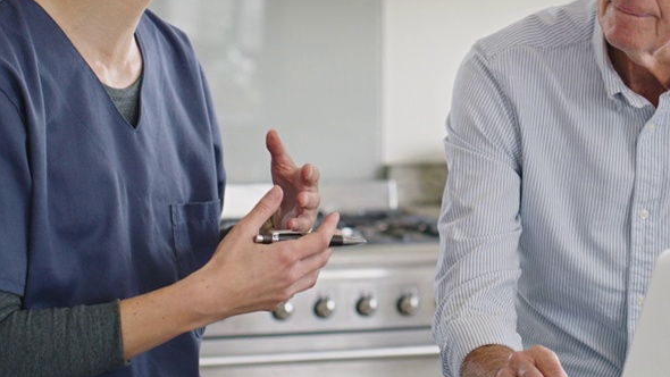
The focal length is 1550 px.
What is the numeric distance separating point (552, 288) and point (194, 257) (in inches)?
17.7

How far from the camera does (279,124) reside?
3593 mm

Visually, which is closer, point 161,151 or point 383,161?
point 161,151

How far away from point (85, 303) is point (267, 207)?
236 mm

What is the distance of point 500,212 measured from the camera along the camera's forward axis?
190 cm

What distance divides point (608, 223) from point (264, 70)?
68.6 inches

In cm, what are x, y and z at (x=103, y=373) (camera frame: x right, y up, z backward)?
(-26, -21, -175)

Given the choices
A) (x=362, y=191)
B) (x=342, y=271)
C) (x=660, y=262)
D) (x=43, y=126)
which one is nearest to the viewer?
(x=660, y=262)

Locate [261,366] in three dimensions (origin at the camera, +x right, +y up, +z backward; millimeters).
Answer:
(-141, -344, -3026)

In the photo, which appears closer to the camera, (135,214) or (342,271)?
(135,214)

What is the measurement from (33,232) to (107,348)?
15cm

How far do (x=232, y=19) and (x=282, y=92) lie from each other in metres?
0.20

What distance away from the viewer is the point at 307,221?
185cm

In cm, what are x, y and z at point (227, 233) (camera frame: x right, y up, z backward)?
(-12, -5, -181)

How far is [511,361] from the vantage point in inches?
62.6

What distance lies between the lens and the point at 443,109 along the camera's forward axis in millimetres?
3633

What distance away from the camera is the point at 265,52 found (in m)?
3.56

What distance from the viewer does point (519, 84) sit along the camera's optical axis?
1950 millimetres

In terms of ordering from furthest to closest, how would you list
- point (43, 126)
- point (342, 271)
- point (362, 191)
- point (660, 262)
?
1. point (362, 191)
2. point (342, 271)
3. point (43, 126)
4. point (660, 262)

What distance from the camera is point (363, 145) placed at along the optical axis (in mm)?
3614

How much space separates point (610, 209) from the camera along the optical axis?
1935mm

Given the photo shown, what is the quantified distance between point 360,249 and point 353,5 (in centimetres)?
75

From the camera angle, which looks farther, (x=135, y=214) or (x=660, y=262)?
(x=135, y=214)
